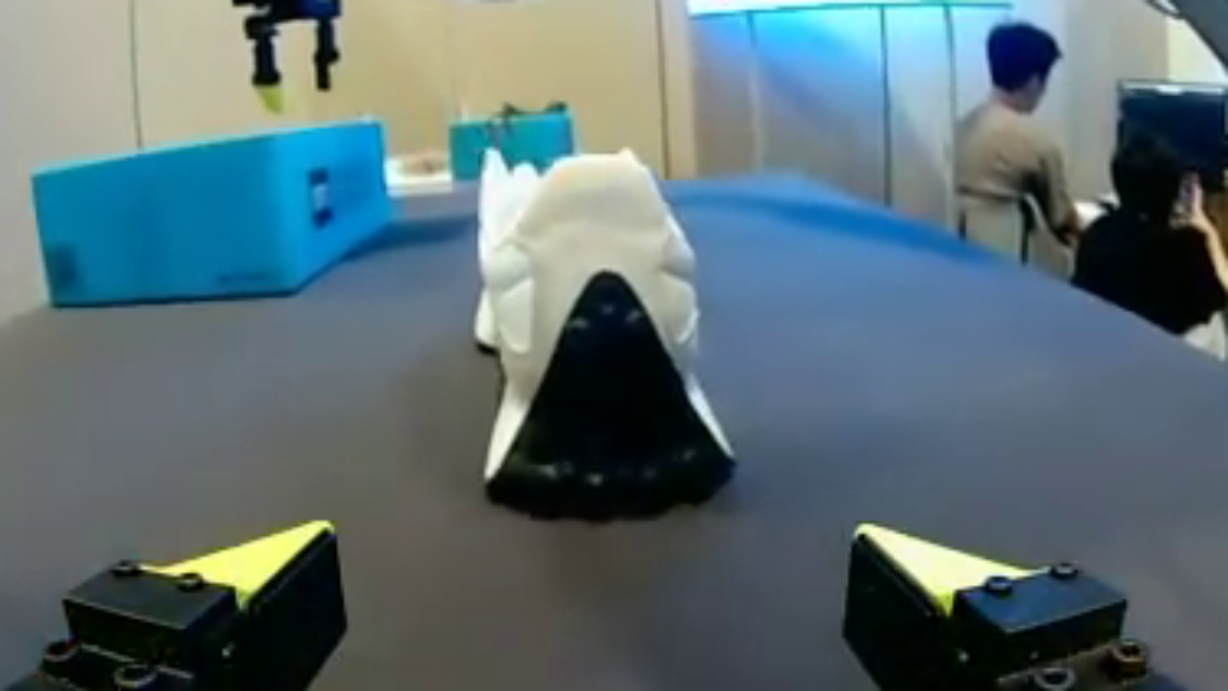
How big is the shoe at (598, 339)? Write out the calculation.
True span ~ 12.5 cm
Endpoints: (585, 155), (612, 514)
Span in the image = sqrt((612 - 585)**2 + (514 - 155)**2) = 360 px
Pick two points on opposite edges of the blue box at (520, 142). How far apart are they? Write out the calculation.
True span ~ 35.3 cm
Endpoints: (449, 153), (572, 135)
Span in the image = sqrt((572 - 449)**2 + (153 - 135)**2) = 124 px
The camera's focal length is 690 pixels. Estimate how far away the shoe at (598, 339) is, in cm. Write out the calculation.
Depth = focal length * true span / span in the image = 690 * 12.5 / 360 = 24.0 cm
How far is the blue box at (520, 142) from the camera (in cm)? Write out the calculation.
Depth = focal length * true span / span in the image = 690 * 35.3 / 124 = 196.4 cm
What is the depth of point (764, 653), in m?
0.16
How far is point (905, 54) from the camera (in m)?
2.17
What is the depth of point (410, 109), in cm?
267.0
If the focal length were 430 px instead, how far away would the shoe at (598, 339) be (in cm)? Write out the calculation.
Depth = focal length * true span / span in the image = 430 * 12.5 / 360 = 14.9 cm
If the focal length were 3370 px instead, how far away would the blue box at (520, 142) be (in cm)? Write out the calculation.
Depth = focal length * true span / span in the image = 3370 * 35.3 / 124 = 959.4 cm
